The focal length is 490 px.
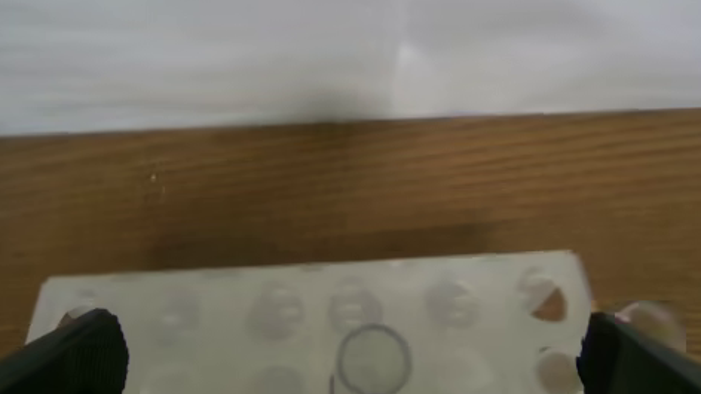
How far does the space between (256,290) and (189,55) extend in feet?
0.510

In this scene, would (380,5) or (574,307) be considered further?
(380,5)

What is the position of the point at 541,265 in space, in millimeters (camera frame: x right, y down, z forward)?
(66, 23, 166)

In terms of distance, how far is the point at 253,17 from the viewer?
0.242m

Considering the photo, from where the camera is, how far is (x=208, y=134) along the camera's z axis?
30.1cm

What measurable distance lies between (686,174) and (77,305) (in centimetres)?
33.1

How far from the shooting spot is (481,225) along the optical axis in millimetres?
271

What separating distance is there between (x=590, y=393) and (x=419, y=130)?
0.744 feet

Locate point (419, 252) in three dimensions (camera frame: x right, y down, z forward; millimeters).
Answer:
(37, 29, 261)

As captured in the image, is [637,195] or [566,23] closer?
[566,23]

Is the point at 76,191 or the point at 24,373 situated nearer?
the point at 24,373

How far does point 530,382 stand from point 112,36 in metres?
0.246

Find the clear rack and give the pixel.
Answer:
(220,365)

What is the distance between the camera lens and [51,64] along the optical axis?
0.853 feet

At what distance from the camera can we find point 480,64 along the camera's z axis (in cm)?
27.9

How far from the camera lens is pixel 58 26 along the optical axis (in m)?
0.240

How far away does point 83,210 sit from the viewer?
278 mm

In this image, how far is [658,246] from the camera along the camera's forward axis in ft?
0.886
